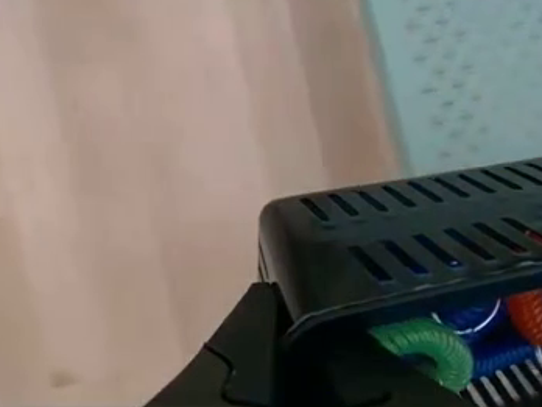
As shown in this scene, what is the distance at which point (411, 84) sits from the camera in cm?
25.2

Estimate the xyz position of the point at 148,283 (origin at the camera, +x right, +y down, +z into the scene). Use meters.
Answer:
(-0.090, 0.059, 0.366)

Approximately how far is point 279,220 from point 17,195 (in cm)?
30.0

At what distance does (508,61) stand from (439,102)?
0.044 meters

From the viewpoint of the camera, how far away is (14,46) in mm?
360

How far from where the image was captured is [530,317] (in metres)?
0.138

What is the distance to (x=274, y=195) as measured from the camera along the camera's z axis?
391 mm

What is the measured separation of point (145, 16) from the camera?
38.2 cm

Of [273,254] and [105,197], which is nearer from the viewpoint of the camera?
[273,254]

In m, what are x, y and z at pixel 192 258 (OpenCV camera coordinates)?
(-0.059, 0.041, 0.374)

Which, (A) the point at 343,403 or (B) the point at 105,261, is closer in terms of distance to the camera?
(A) the point at 343,403

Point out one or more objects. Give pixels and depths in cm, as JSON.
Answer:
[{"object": "black slotted basket", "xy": [485, 239], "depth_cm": 10.4}]

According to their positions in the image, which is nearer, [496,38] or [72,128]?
[496,38]

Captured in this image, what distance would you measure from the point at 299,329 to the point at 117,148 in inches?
12.46

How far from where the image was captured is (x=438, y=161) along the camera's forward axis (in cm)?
25.2

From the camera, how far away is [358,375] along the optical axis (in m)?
0.067

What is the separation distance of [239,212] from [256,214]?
0.013m

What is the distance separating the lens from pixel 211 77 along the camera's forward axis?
0.388 m
